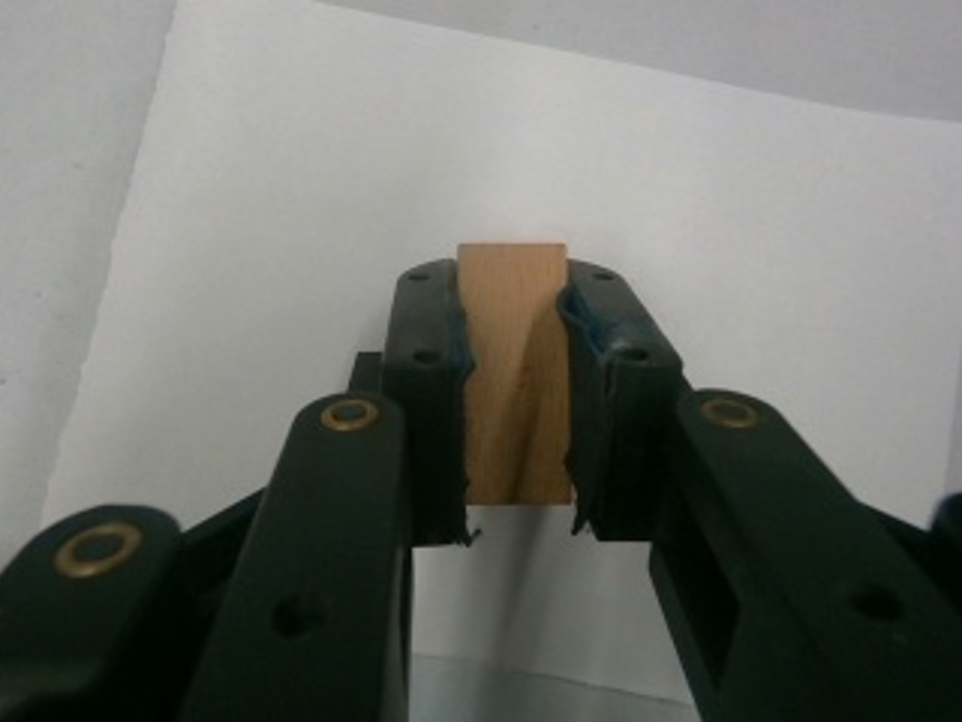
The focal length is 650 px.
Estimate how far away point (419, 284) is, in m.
0.095
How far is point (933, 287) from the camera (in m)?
0.112
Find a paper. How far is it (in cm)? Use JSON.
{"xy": [362, 139], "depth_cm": 11.2}
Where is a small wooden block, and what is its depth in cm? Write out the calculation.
Location: (512, 275)
Endpoints: (512, 244), (515, 503)
Apparent span = sqrt((515 - 512)**2 + (503 - 244)**2) = 259 px
Real span ~ 3.8 cm
Distance = focal length * real span / apparent span = 650 * 3.8 / 259 = 9.5 cm
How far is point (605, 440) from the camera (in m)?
0.082
